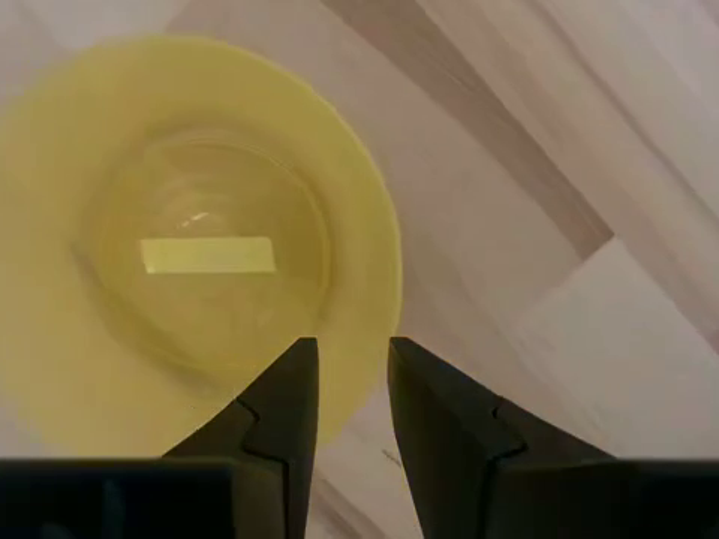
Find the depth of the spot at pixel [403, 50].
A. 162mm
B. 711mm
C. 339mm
A

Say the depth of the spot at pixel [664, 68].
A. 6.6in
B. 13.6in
A

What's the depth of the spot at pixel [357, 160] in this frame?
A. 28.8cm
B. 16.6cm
B

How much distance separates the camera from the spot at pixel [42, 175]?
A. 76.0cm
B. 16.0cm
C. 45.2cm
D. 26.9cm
B

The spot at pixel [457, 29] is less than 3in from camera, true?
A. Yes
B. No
B

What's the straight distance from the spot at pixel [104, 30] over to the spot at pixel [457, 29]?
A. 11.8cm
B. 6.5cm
A

